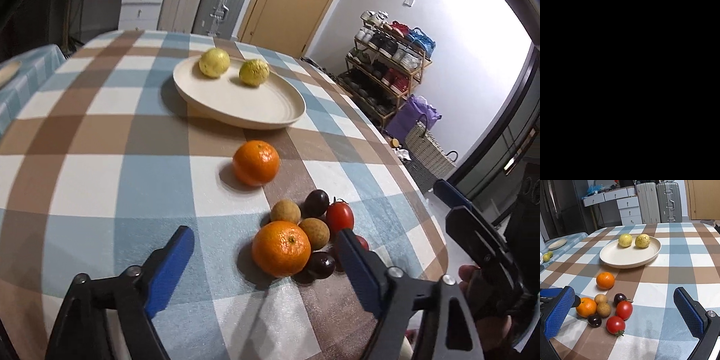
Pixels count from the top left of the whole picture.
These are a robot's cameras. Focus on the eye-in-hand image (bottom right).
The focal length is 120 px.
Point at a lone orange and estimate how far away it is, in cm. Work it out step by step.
Location: (605, 280)
Opposite edges: (595, 281), (615, 281)
Size in pixels = 615 - 595 = 20 px
True size ≈ 4.3 cm
Depth = focal length · true size / size in pixels = 120 · 4.3 / 20 = 25.8 cm
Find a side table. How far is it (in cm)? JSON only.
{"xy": [563, 248], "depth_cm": 87.2}
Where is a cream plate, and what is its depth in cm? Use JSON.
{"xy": [618, 259], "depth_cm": 37.8}
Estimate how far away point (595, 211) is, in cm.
235.9
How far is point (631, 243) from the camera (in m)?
0.436
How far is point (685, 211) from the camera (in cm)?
208.4
